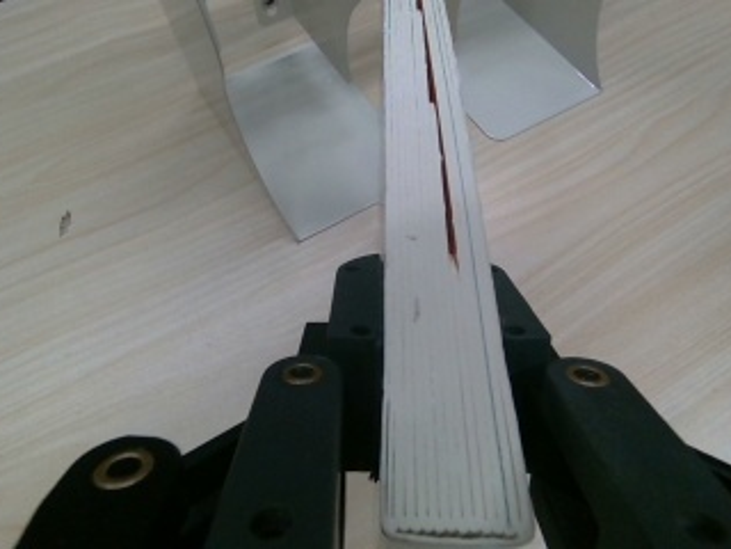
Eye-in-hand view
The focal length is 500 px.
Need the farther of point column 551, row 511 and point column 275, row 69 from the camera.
point column 275, row 69
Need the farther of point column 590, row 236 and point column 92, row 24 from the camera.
point column 92, row 24
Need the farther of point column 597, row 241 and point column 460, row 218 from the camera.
point column 597, row 241
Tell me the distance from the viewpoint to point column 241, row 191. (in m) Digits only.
0.286
